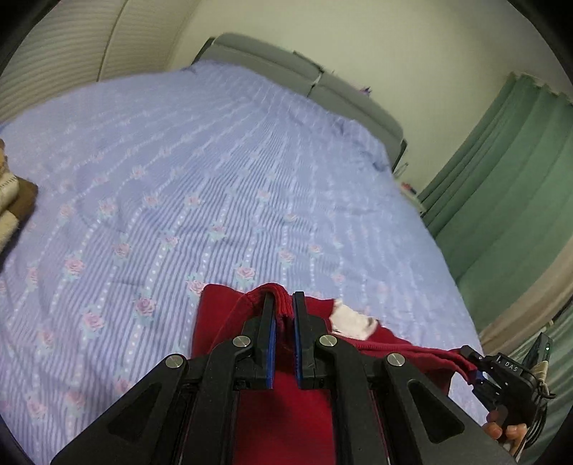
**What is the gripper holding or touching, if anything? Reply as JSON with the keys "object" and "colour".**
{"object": "fabric", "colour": "dark red"}

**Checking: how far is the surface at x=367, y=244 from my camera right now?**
Roughly 18.4 inches

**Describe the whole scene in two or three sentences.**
A bedroom is seen at a tilted angle, with a bed covered in a pale blue, flower-patterned sheet and a grey padded headboard against a light wall. Dark red fabric with some pale patches lies in the foreground among the black gripper parts. A green and beige curtain hangs on the right, and a hand and more black equipment show at the lower right edge.

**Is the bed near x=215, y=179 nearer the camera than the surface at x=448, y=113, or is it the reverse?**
The bed near x=215, y=179

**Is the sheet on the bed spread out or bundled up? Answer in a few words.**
Spread out over the bed

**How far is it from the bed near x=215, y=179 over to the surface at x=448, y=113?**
Roughly 91.6 inches

